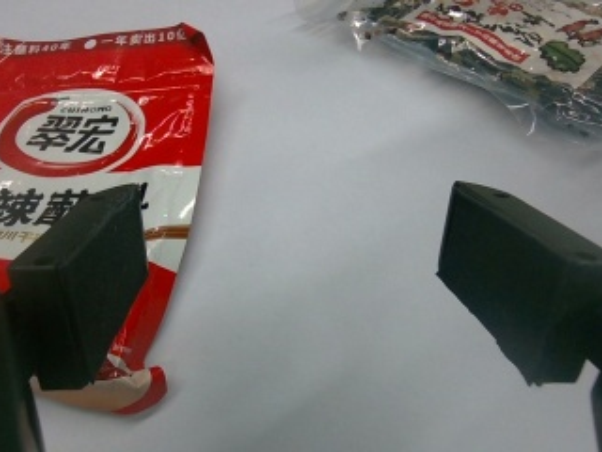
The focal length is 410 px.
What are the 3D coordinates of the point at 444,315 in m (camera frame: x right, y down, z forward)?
(0.060, 0.037, 0.176)

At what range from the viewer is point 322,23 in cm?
30.4

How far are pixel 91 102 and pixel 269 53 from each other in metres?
0.12

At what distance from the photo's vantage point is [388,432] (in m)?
0.15

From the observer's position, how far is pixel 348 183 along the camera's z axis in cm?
21.6

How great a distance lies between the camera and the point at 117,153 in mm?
208

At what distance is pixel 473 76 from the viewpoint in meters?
0.25

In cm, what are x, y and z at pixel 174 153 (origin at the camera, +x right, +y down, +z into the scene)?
(-6.5, -3.7, 20.4)

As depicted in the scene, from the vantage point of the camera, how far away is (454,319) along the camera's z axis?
0.17m

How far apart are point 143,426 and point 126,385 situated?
0.02 metres

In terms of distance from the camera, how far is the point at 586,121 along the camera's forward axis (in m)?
0.23

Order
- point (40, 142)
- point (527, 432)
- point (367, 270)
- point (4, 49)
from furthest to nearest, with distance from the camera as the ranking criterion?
point (4, 49)
point (40, 142)
point (367, 270)
point (527, 432)

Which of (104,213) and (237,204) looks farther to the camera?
(237,204)

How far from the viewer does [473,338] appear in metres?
0.17

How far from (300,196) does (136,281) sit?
0.12 metres

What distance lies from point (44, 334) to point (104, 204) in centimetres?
3.2

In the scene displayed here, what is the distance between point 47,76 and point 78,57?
21mm

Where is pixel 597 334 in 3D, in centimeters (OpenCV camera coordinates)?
(5.1, 1.9, 7.5)

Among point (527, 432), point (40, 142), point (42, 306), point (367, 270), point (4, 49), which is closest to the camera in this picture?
point (42, 306)

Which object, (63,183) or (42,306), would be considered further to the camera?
(63,183)

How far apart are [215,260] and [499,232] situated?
0.412ft

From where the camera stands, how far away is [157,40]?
0.24m

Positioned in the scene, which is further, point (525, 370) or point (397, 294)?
point (397, 294)
